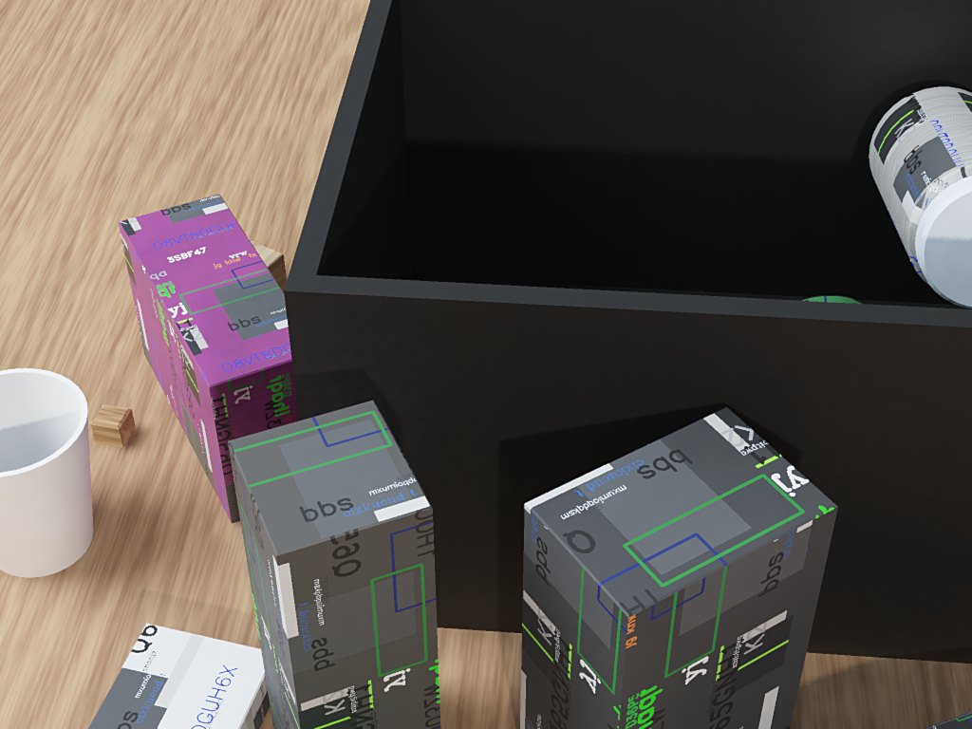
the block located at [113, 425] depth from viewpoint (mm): 884
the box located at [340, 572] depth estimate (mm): 595
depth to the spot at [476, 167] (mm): 950
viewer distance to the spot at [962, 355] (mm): 644
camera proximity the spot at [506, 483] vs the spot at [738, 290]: spot at [506, 483]
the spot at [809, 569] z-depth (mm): 642
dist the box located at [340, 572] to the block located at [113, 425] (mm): 333
